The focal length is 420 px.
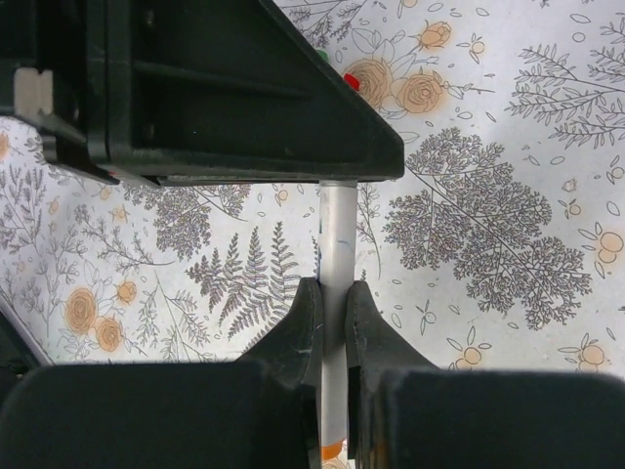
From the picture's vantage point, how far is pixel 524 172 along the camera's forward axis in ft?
0.77

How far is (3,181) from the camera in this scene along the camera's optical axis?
1.480 ft

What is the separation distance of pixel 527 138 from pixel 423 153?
0.199 feet

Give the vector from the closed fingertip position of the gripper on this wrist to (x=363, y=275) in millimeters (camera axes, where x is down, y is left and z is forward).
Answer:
(6, -24, 120)

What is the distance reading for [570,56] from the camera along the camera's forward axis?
0.758ft

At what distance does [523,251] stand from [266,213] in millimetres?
172

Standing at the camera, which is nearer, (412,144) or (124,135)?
(124,135)

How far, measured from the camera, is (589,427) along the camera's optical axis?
0.03 m

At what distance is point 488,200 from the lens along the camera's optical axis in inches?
9.49

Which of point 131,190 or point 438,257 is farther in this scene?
point 131,190

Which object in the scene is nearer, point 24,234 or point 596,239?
point 596,239

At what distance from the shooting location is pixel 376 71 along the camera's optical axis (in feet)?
0.93

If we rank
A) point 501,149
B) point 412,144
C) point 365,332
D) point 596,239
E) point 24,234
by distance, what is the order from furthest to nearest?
1. point 24,234
2. point 412,144
3. point 501,149
4. point 596,239
5. point 365,332

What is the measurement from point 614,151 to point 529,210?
0.05 m

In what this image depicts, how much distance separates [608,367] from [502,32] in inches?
7.88

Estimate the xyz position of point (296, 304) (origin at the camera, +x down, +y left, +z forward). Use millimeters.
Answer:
(19, 4, 115)

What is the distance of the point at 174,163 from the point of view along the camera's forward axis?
0.11 m

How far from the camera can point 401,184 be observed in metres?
0.27

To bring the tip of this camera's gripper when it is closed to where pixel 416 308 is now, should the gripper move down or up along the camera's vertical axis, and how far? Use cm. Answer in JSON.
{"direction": "down", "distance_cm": 2.5}

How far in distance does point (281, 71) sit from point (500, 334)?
18.6cm

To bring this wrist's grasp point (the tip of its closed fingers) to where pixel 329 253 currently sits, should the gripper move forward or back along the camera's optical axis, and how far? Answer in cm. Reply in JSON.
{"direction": "back", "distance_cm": 1.8}

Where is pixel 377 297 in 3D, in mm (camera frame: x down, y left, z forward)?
(40, -41, 263)

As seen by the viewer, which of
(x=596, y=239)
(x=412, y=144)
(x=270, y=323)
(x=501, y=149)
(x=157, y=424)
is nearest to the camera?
(x=157, y=424)

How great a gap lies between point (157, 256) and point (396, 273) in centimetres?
19.6

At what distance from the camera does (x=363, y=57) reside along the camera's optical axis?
0.29 metres

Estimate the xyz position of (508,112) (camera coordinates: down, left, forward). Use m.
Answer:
(-0.072, -0.116, 0.242)

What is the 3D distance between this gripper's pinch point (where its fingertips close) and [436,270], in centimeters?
12.0
